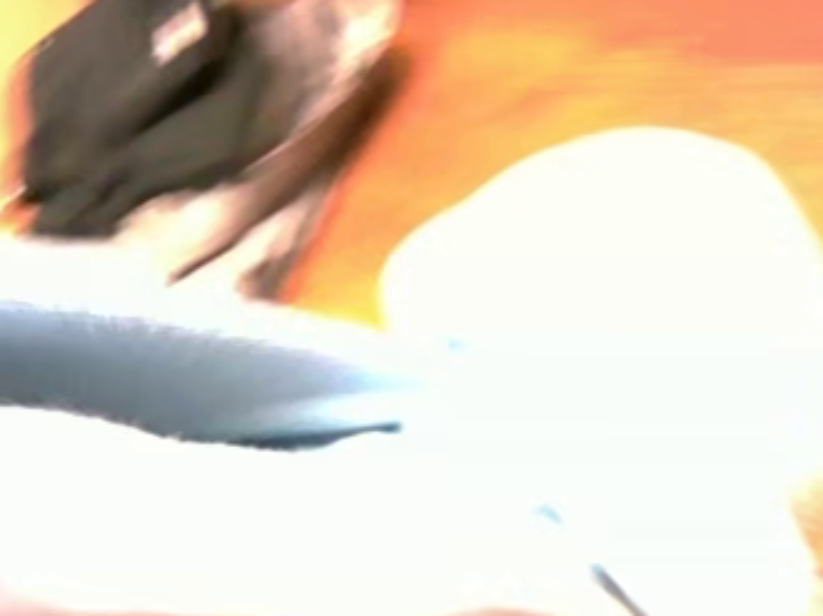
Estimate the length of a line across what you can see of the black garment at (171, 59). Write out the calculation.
Physical span ≈ 16.8 cm
Opposite edges: (33, 124), (246, 25)
Apparent span = √((246 - 33)² + (124 - 25)²) = 235 px
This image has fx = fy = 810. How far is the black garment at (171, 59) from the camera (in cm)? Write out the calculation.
Depth = focal length · physical span / apparent span = 810 · 16.8 / 235 = 57.9 cm
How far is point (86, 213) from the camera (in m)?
0.571
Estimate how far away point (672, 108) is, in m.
0.494
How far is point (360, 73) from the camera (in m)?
0.571
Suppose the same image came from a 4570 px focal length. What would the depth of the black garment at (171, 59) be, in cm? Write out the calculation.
Depth = focal length · physical span / apparent span = 4570 · 16.8 / 235 = 326.7 cm
